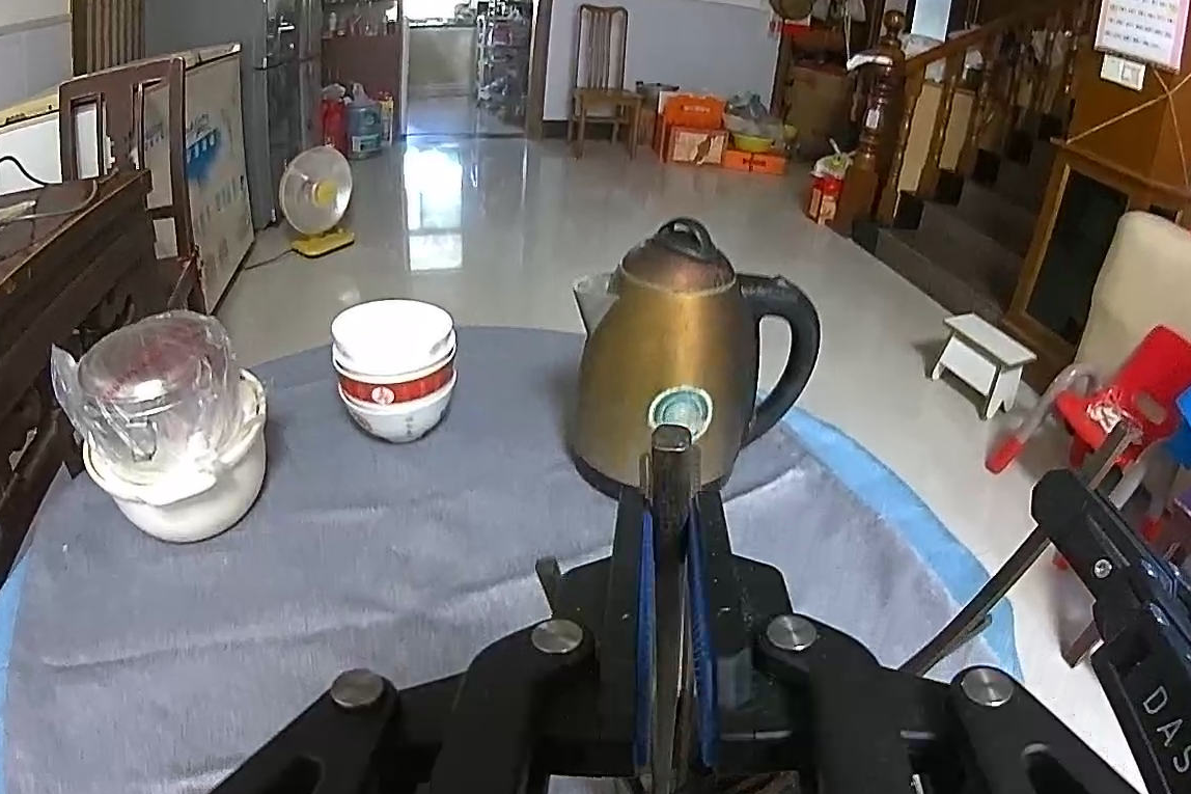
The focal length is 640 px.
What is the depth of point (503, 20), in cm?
410.0
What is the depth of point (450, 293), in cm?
219.8
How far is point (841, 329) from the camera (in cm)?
226.8
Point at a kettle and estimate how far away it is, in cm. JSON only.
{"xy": [668, 321], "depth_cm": 47.9}
